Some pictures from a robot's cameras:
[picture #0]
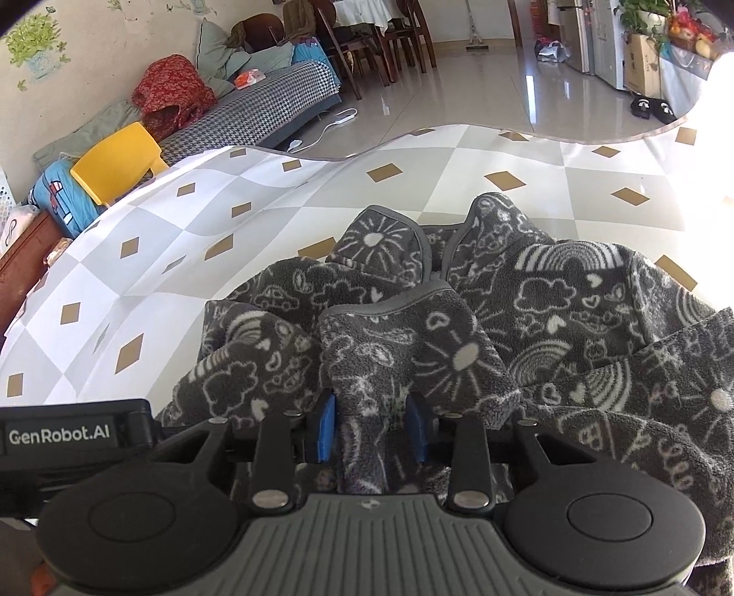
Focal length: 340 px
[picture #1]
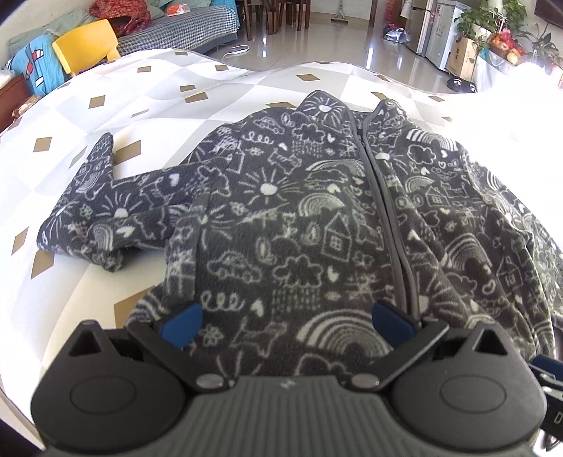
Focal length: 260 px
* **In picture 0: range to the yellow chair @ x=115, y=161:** 66.3 cm
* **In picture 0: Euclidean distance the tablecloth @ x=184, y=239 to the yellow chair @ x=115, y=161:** 43.1 cm
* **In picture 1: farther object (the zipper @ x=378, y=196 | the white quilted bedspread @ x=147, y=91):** The white quilted bedspread
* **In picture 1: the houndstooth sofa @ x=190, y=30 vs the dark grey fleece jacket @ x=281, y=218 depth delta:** 89.2 cm
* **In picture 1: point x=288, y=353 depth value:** 14.4 cm
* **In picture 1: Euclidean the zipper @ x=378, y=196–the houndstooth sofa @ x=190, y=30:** 163.2 cm
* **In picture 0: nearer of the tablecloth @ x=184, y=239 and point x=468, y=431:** Point x=468, y=431
